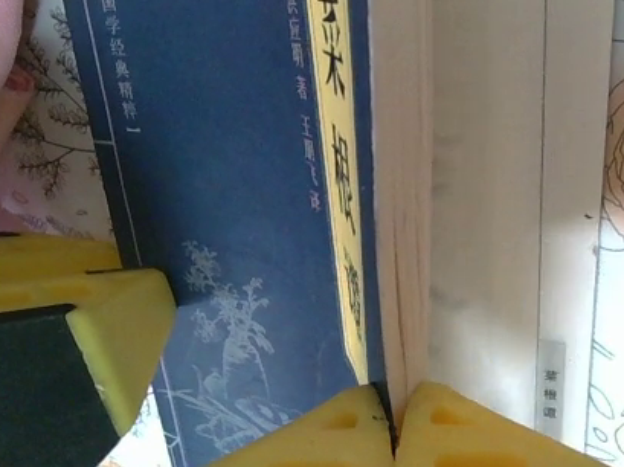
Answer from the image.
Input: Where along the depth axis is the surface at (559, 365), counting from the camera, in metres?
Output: Estimated at 0.130 m.
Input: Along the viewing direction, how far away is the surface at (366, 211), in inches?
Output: It's 3.4 in away.
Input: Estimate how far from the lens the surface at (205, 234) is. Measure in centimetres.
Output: I'd say 15.9 cm.
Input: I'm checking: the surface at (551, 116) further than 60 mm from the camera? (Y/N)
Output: Y
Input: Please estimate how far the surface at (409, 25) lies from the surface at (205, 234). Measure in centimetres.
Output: Close to 9.3 cm.
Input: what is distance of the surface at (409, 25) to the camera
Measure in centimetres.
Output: The camera is 8.1 cm from the surface at (409, 25).
